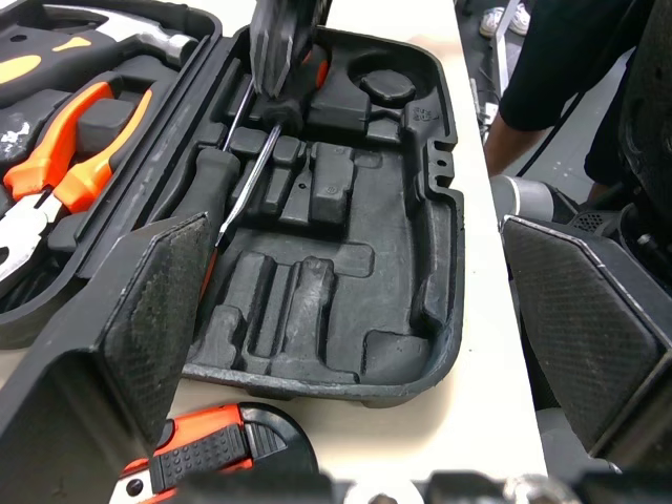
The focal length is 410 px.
pixel (402, 53) compared to pixel (518, 467), nearer:
Pixel (518, 467).
distance from camera to pixel (316, 233):
21 cm.
range pixel (402, 53) to pixel (518, 467):
26 cm.
depth at pixel (372, 273):
20 cm.
pixel (106, 292) observed depth:
6 cm.
pixel (517, 455) camera depth:
16 cm.
distance camera to pixel (89, 150):
21 cm.
